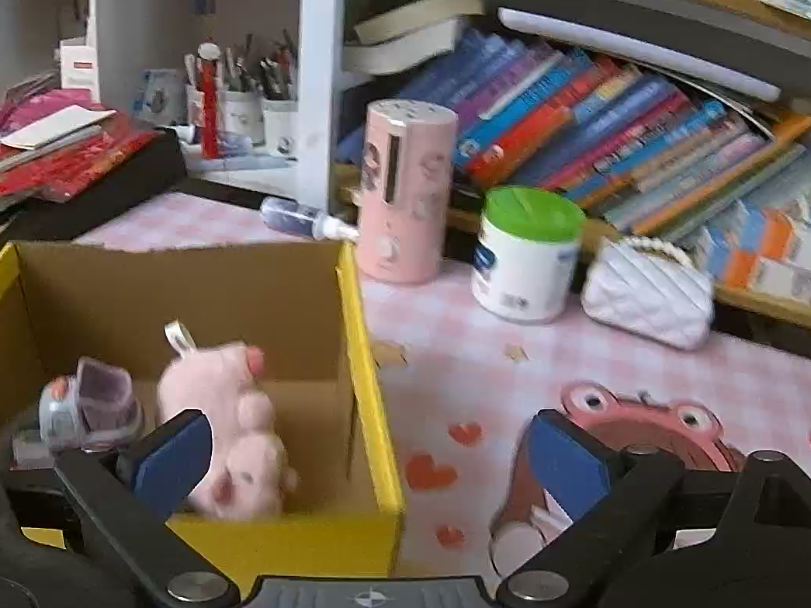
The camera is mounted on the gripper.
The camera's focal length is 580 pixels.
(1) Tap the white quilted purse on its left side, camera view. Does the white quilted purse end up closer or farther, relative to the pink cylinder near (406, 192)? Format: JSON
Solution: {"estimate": "farther"}
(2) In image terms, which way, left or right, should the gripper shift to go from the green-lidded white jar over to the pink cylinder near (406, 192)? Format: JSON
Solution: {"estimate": "left"}
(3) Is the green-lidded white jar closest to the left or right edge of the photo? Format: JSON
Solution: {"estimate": "right"}
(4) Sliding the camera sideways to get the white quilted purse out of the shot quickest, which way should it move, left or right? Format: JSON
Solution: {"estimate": "left"}
